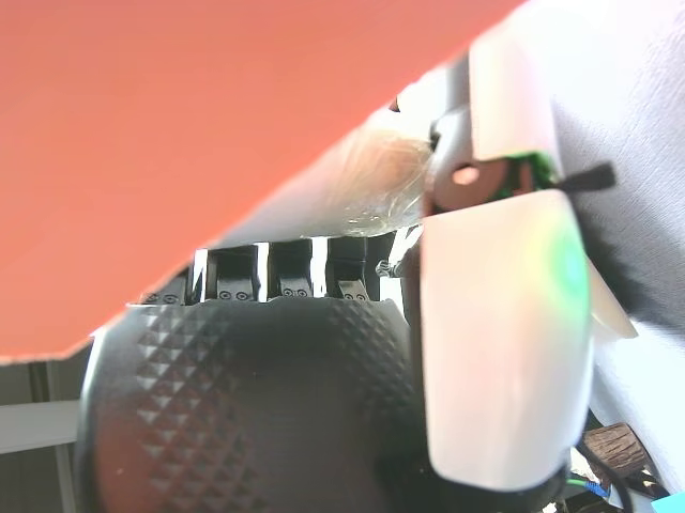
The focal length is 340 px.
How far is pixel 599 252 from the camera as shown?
16.2 centimetres

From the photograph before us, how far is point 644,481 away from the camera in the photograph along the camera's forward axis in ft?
1.13
